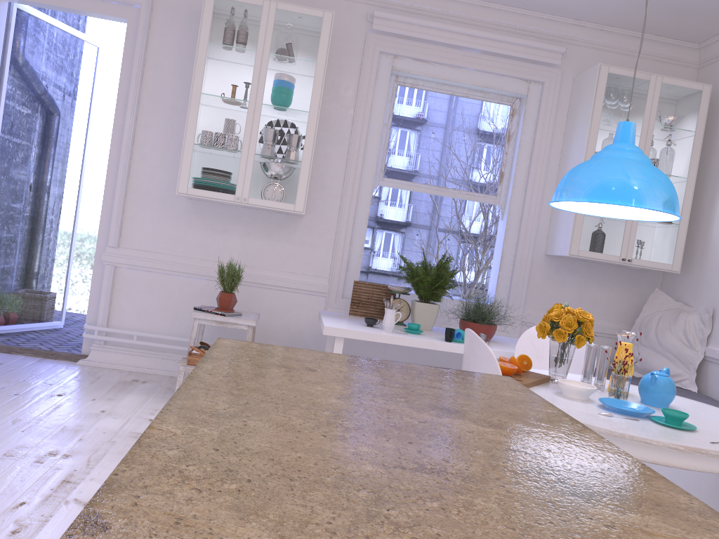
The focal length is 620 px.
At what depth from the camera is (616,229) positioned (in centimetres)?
424

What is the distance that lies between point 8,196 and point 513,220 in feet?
12.3

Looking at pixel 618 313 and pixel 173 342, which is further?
pixel 618 313

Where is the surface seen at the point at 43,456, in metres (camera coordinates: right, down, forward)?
(-1.34, 0.79, 2.64)

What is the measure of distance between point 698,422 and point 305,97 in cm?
286

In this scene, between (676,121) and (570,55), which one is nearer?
(676,121)

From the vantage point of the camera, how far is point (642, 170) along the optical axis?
2.61 meters

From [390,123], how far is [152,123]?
168 cm

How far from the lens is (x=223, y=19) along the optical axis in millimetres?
3911

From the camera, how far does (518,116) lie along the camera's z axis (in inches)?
184

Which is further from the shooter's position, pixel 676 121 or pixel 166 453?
pixel 676 121

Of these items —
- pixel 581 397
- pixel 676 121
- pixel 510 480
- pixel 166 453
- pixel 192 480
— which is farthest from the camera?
pixel 676 121

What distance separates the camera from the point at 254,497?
0.56m

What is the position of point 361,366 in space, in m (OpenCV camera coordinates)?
(0.00, 0.19, 1.26)

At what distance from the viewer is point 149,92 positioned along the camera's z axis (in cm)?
427

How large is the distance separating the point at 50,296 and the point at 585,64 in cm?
457

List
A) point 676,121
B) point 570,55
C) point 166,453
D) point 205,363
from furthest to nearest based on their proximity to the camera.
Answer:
point 570,55
point 676,121
point 205,363
point 166,453

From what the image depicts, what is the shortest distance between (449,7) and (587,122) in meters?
1.27

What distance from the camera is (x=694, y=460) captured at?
1926mm

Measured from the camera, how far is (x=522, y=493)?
26.4 inches

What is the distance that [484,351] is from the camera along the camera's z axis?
217cm

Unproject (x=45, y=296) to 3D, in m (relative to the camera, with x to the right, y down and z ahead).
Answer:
(-2.56, 0.22, 5.06)

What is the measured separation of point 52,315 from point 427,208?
451 centimetres
